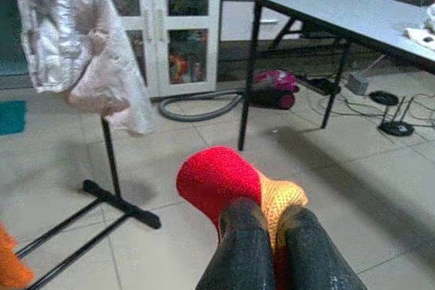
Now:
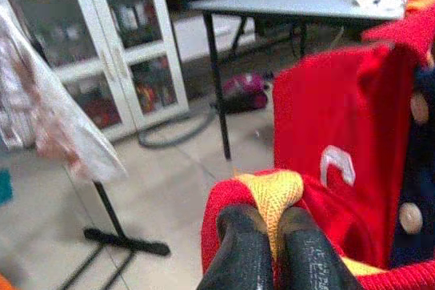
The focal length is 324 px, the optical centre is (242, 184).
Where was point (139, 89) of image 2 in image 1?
[172, 57]
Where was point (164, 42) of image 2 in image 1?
[209, 18]
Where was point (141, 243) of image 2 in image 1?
[134, 209]
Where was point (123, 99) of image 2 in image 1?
[154, 63]
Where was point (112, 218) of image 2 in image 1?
[113, 176]
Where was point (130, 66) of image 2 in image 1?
[169, 32]
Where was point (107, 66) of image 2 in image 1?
[147, 26]
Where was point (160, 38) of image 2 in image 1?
[205, 13]
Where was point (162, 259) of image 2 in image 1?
[152, 230]
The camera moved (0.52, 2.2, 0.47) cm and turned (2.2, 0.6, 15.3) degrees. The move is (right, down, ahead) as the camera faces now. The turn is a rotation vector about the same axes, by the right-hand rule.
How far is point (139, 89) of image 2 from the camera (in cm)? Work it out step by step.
Same point in image 1: (172, 57)
Lens distortion: small
Corrected for the turn = (172, 57) rotated by (-2.2, -0.6, -15.3) degrees = (140, 94)
Shift in y = 94 - 89 = 5 px, too small to triangulate
Estimated depth ≈ 155.9 cm
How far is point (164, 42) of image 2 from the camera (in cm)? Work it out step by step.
Same point in image 1: (209, 18)
Lens distortion: small
Corrected for the turn = (209, 18) rotated by (-2.2, -0.6, -15.3) degrees = (166, 48)
Shift in y = 48 - 42 = 6 px, too small to triangulate
Estimated depth ≈ 152.2 cm
